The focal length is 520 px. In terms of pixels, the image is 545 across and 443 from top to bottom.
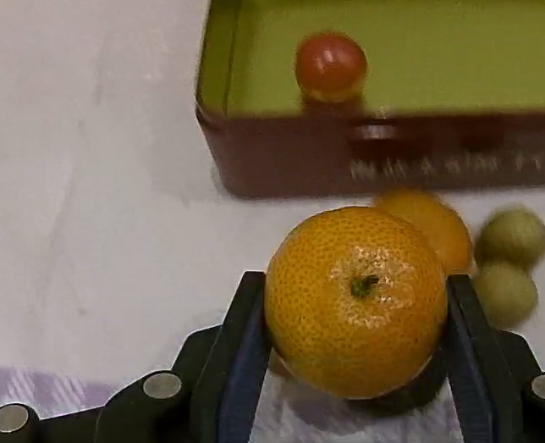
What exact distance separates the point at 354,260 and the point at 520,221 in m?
0.10

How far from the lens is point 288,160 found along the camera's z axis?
18.4 cm

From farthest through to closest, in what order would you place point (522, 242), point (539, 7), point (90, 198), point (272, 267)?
1. point (539, 7)
2. point (90, 198)
3. point (522, 242)
4. point (272, 267)

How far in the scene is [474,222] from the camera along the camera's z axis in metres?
0.20

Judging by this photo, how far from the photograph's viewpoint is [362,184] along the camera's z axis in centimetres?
19.6

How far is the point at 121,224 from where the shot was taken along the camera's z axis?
8.45 inches

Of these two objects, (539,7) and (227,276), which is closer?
(227,276)

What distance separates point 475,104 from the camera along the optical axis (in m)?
0.22

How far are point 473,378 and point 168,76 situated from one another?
0.21 m

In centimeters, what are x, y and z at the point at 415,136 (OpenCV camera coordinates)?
(4.8, -2.8, 16.9)

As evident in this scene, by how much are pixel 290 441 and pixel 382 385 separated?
7.8 centimetres

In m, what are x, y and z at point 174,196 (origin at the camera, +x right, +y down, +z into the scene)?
(-0.041, -0.010, 0.217)

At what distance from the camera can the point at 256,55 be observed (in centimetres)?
24.8

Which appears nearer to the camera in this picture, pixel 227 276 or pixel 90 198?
pixel 227 276

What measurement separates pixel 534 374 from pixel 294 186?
0.431ft

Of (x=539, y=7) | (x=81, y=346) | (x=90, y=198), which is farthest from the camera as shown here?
(x=539, y=7)

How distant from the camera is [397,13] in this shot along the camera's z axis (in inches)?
9.88

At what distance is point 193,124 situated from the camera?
0.765ft

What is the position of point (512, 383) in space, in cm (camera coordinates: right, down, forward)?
(3.9, 2.8, 7.8)

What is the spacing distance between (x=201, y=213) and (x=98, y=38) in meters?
0.13

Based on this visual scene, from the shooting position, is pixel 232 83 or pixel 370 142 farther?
pixel 232 83

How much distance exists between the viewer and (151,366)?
18.6 centimetres

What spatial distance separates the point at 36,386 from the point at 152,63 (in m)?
0.16
